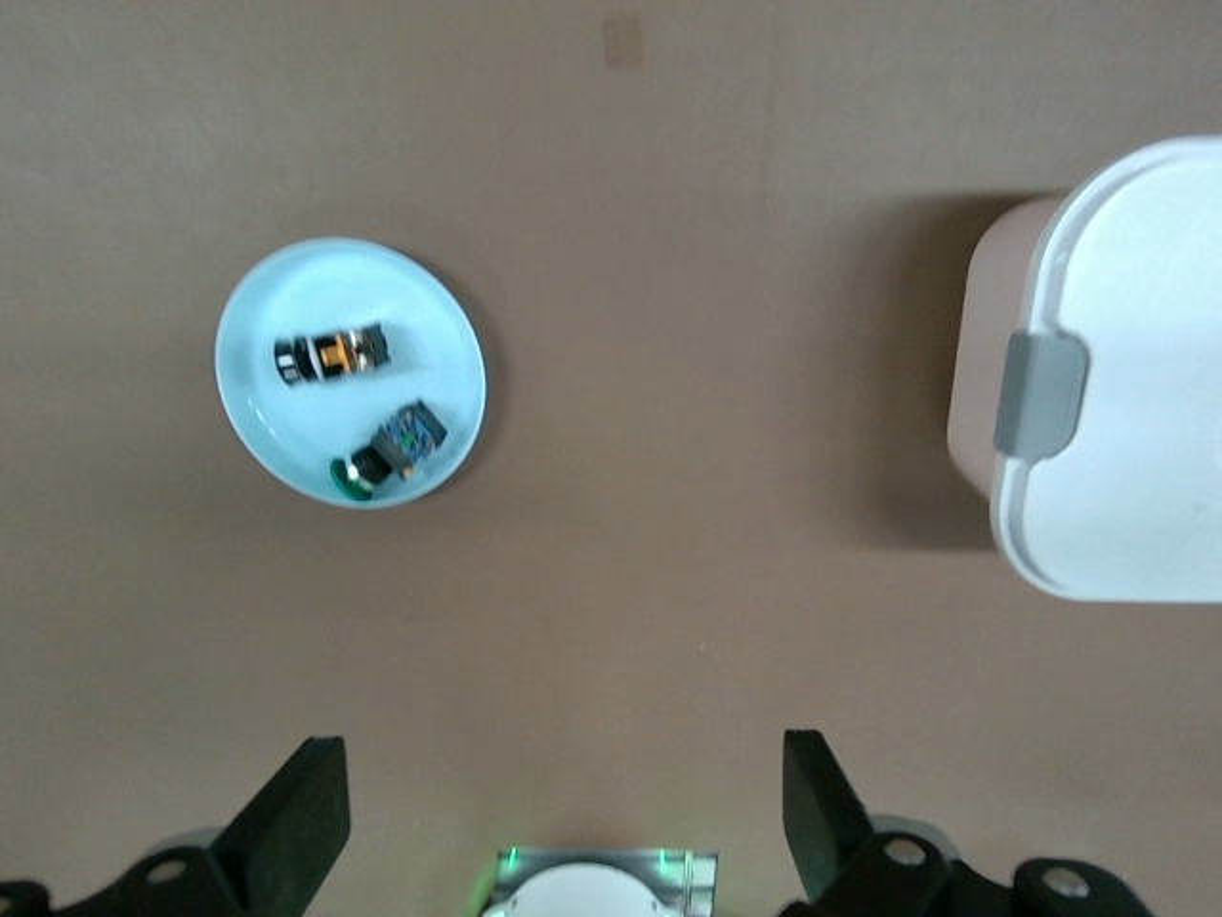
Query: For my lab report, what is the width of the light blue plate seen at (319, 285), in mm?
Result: 184
